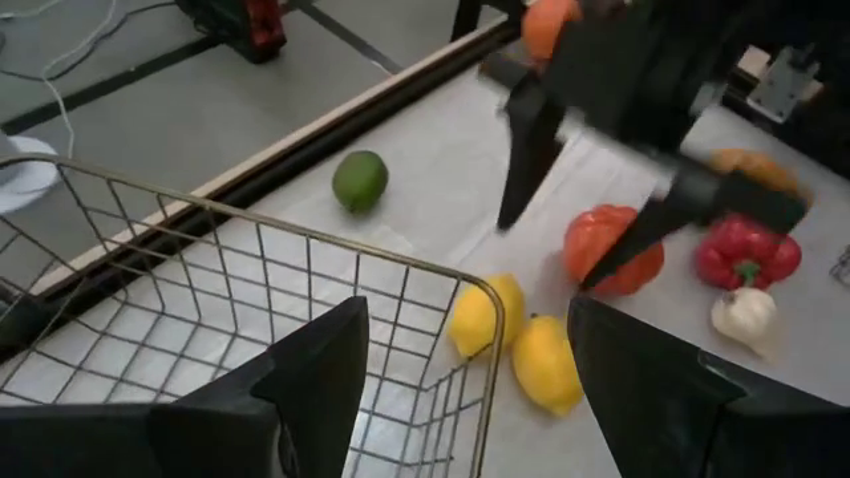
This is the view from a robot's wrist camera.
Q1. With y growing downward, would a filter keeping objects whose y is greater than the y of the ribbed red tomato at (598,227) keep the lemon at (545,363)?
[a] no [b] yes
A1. [b] yes

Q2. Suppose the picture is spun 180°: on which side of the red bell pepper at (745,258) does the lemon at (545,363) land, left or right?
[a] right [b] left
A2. [a] right

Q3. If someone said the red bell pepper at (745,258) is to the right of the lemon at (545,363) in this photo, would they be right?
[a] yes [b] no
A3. [a] yes

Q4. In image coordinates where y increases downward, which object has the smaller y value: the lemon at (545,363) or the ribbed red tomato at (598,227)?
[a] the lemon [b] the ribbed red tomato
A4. [b] the ribbed red tomato

